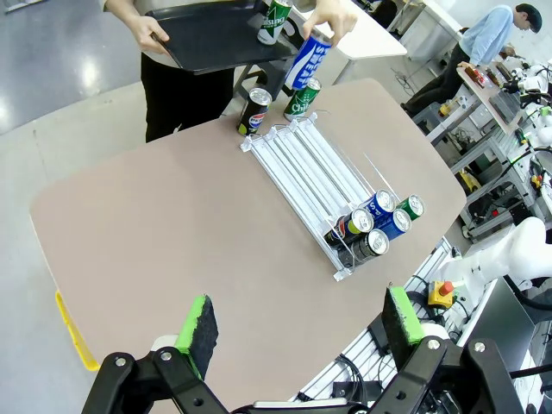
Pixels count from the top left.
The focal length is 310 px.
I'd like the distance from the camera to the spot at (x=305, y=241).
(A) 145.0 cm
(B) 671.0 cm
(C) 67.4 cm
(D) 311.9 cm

(C) 67.4 cm

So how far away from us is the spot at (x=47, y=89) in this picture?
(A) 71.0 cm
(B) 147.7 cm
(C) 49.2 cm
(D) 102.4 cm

(B) 147.7 cm

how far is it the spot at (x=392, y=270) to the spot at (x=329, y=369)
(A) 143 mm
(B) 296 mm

(B) 296 mm

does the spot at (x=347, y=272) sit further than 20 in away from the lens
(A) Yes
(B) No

(A) Yes

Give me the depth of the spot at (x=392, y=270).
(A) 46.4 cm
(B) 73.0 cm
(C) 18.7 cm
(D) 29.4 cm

(B) 73.0 cm

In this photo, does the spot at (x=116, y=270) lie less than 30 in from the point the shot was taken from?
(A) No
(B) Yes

(B) Yes

